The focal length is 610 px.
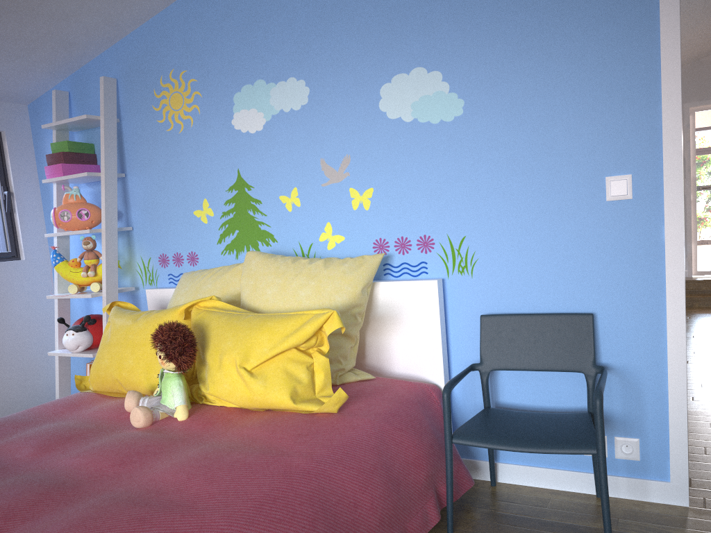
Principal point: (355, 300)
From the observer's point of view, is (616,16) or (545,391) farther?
(545,391)

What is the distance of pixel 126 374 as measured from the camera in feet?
7.47

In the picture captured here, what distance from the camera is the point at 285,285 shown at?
2328 mm

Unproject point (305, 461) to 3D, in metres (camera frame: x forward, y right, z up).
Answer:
(1.64, -0.13, -0.43)

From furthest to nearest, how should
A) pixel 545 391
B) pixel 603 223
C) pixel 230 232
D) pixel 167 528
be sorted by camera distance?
1. pixel 230 232
2. pixel 545 391
3. pixel 603 223
4. pixel 167 528

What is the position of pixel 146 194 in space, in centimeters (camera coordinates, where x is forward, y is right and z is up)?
(307, -105, 53)

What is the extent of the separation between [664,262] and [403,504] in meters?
1.15

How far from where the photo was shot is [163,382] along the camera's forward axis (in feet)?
6.67

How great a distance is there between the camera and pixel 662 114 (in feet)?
6.36

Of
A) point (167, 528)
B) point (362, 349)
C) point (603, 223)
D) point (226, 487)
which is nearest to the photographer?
point (167, 528)

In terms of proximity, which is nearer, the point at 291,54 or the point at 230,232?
the point at 291,54

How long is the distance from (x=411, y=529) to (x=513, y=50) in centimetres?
163

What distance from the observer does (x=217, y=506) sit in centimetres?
139

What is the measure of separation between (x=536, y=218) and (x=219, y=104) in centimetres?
151

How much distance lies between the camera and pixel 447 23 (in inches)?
87.8

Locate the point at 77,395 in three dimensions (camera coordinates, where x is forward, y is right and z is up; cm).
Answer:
(240, -109, -37)

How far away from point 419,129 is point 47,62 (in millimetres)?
1937

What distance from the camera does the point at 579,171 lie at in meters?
2.09

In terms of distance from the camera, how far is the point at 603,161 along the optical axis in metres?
2.05

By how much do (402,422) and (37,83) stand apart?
2.63 meters

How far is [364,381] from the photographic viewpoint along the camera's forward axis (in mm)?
2275

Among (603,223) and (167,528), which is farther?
(603,223)

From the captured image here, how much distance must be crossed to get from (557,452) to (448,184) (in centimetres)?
104
